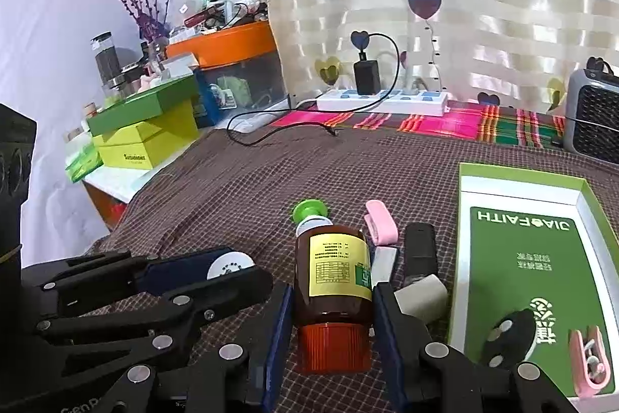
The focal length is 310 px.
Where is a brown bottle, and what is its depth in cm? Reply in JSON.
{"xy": [332, 313], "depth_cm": 10.3}
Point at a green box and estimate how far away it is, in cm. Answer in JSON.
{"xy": [156, 101], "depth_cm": 46.1}
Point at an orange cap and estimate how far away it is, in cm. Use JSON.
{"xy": [338, 347], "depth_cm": 10.0}
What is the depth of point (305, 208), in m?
0.29
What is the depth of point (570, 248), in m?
0.22
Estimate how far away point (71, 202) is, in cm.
82.7
